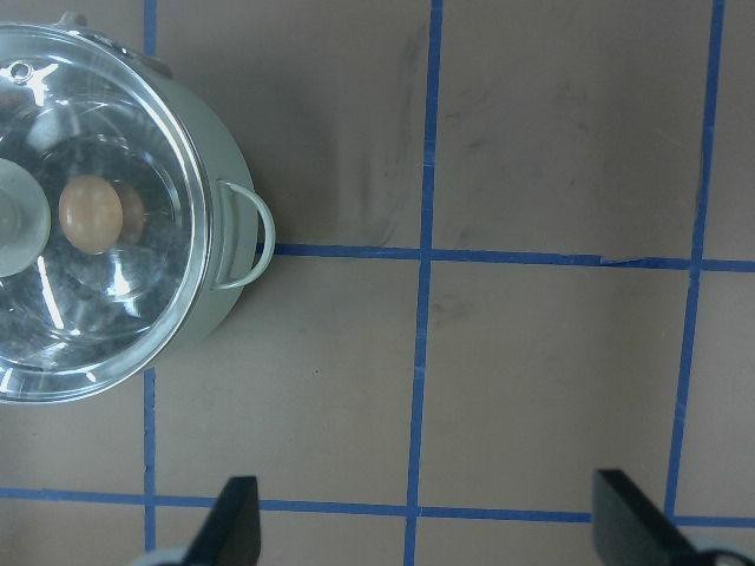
Prompt: What's nearer the fingertips, the lidded pot at (x=223, y=277) or the egg at (x=90, y=214)?
Response: The lidded pot

